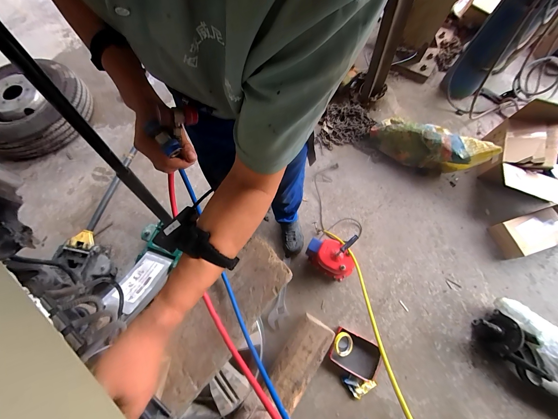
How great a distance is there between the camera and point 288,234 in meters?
1.195

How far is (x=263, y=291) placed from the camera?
675 millimetres

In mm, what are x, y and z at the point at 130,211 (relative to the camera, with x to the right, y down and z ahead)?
(-807, 11, 1302)

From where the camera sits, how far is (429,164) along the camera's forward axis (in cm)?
133.9

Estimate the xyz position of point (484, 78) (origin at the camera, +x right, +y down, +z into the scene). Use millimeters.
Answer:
(1000, -639, 1160)

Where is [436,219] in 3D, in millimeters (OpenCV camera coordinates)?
(851, 51, 1285)

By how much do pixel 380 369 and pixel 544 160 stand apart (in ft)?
3.937

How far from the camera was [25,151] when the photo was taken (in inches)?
51.64

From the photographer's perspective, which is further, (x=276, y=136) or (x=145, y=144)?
(x=145, y=144)

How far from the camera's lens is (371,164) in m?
1.414

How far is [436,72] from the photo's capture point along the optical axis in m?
1.476

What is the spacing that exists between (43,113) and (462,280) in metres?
2.364

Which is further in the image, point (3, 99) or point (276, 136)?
point (3, 99)

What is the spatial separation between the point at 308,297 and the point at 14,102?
6.230ft

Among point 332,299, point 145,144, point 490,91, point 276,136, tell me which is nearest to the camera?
point 276,136

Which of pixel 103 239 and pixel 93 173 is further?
pixel 93 173

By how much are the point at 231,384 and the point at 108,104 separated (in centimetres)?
181.3

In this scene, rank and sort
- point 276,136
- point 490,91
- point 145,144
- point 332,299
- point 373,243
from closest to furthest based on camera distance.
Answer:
point 276,136, point 145,144, point 332,299, point 373,243, point 490,91

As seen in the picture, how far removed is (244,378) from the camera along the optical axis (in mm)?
886

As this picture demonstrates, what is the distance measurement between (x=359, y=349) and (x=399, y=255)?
0.505 m

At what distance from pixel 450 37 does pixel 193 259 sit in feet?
6.545

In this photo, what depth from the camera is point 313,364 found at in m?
0.940

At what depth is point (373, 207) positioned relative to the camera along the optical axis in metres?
1.312
